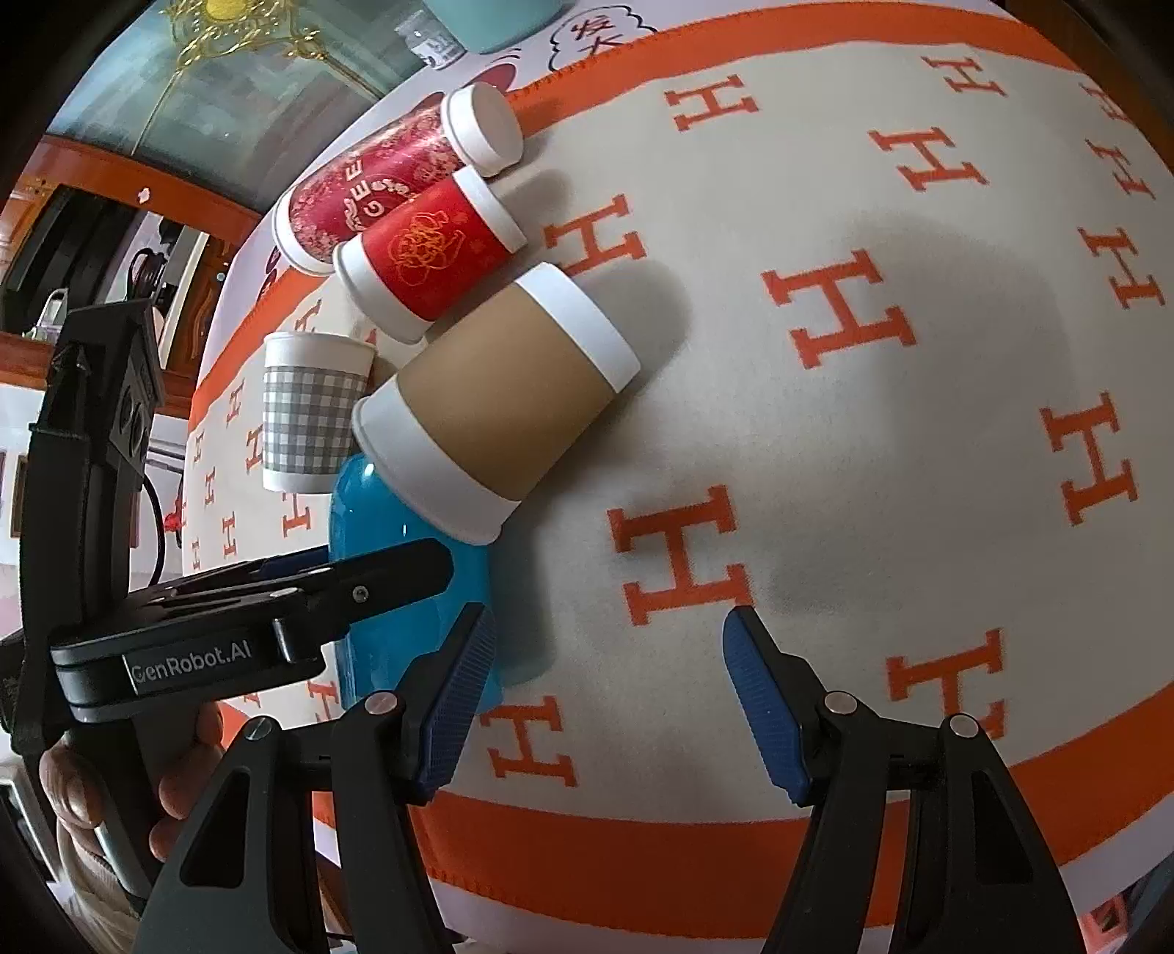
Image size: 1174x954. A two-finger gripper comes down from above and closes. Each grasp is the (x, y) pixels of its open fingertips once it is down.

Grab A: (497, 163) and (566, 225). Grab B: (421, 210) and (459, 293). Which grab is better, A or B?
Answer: B

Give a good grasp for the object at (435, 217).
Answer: [[488, 170], [518, 265]]

